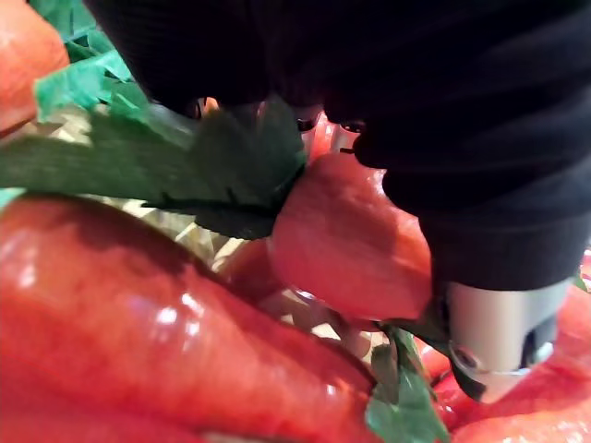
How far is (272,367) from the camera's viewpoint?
67 millimetres

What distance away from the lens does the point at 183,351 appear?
0.061 metres

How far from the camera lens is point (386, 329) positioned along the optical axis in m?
0.087

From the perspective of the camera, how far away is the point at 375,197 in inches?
3.02

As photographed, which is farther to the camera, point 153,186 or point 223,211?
point 223,211

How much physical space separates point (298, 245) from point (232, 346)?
3.1cm

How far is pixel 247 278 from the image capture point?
100mm

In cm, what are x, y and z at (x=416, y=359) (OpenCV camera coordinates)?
(3.7, 4.2, 9.1)

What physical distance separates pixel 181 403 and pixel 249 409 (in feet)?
0.051

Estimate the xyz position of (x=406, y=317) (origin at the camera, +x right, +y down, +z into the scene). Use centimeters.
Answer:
(2.8, 2.4, 7.7)

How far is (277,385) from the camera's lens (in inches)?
2.66

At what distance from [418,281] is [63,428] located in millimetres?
78

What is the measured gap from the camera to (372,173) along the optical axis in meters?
0.079

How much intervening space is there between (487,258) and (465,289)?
1.1cm

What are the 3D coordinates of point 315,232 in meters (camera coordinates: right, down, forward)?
(0.003, 0.000, 0.078)

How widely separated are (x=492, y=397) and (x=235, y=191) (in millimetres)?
96

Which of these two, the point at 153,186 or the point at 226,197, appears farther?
the point at 226,197

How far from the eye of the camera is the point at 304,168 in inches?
3.35

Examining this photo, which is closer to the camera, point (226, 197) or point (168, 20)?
point (168, 20)

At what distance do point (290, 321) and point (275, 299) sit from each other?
1.2cm

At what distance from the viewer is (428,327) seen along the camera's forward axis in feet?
0.247
